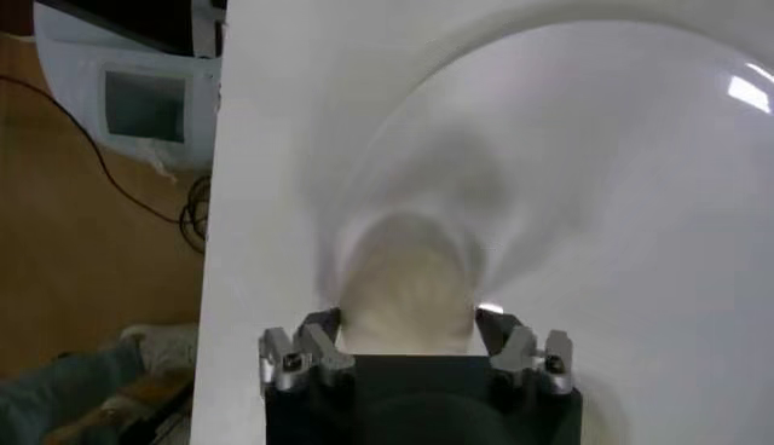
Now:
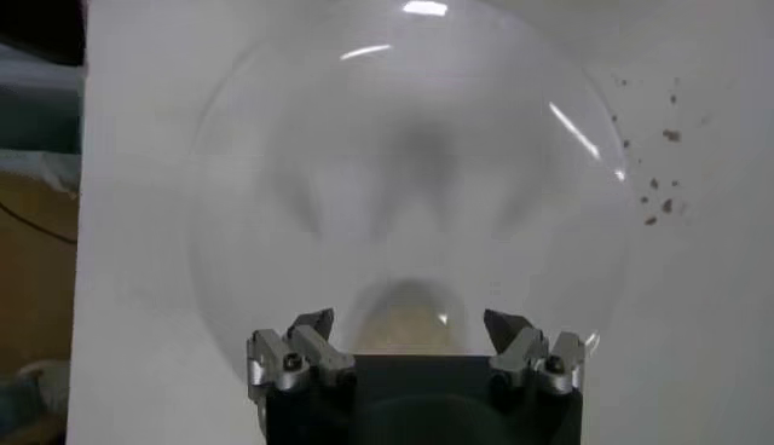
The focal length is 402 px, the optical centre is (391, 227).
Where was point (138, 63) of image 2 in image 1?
[271, 98]
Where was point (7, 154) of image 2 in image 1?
[122, 139]
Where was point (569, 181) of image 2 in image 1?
out of view
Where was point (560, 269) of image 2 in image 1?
[754, 374]
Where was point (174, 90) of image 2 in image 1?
[307, 129]
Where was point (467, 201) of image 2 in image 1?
[639, 280]
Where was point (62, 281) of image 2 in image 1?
[160, 255]
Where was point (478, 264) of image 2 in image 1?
[643, 355]
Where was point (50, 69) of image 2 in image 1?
[160, 58]
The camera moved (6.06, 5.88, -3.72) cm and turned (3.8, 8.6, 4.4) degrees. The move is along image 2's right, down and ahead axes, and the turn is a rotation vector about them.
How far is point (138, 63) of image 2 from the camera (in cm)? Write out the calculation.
Same point in image 1: (271, 98)
Lens distortion: small
With the camera's turn undone = (271, 98) rotated by (-3.8, -8.6, -4.4) degrees = (196, 132)
Shift in y = 132 - 63 = 69 px
Pixels from centre = 132 - 227 = -95 px
Depth = (focal length × move down - pixels from centre × move ahead) / shift = (402 × 5.88 - (-95) × (-3.72)) / 69 = (2363.76 - 353.4) / 69 = 2010.36 / 69 = 29.1 cm
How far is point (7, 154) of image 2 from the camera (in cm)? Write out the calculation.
Same point in image 1: (122, 139)
Lens distortion: small
With the camera's turn undone = (122, 139) rotated by (-3.8, -8.6, -4.4) degrees = (22, 183)
Shift in y = 183 - 154 = 29 px
Pixels from centre = 183 - 227 = -44 px
Depth = (focal length × move down - pixels from centre × move ahead) / shift = (402 × 5.88 - (-44) × (-3.72)) / 29 = (2363.76 - 163.68) / 29 = 2200.08 / 29 = 75.9 cm
